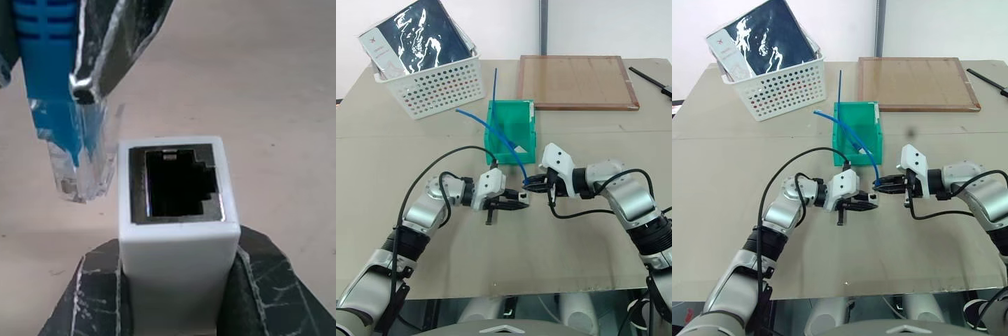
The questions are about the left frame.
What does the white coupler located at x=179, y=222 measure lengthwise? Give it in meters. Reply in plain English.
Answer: Physically, the white coupler located at x=179, y=222 is about 0.036 meters in length.
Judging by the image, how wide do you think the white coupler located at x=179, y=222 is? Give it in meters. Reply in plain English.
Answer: The white coupler located at x=179, y=222 measures 0.018 meters across.
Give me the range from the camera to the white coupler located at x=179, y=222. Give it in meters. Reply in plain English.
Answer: The image puts the white coupler located at x=179, y=222 at a depth of 0.074 meters.
